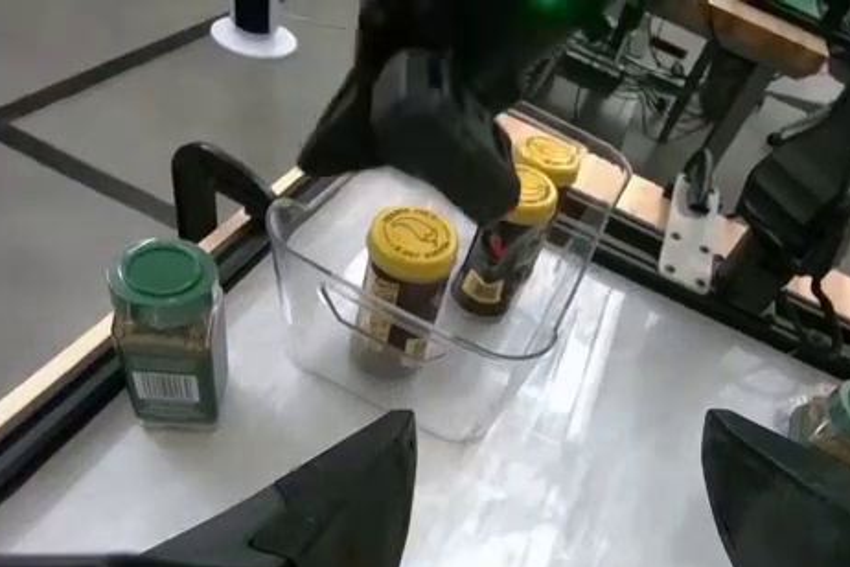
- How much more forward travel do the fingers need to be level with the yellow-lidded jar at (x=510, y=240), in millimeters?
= 276
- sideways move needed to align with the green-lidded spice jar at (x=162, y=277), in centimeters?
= 16.5 to the left
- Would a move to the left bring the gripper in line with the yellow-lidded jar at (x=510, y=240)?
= Yes.
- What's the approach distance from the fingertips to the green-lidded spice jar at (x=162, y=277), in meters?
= 0.158
